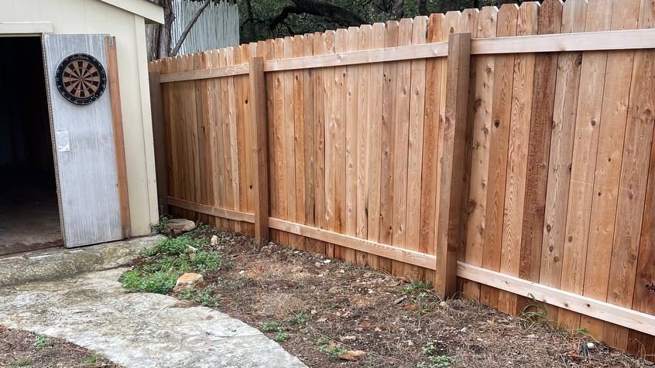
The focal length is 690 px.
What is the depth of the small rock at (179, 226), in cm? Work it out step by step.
Opposite edges: (163, 227), (195, 227)
Actual size ≈ 35.5 cm
Size in the image = 195 − 163 = 32 px
Depth = focal length × actual size / size in the image = 690 × 35.5 / 32 = 765.5 cm
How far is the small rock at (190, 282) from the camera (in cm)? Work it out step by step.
Opposite edges: (173, 287), (203, 280)
Actual size ≈ 25.9 cm
Size in the image = √((203 − 173)² + (287 − 280)²) = 31 px
Depth = focal length × actual size / size in the image = 690 × 25.9 / 31 = 576.5 cm
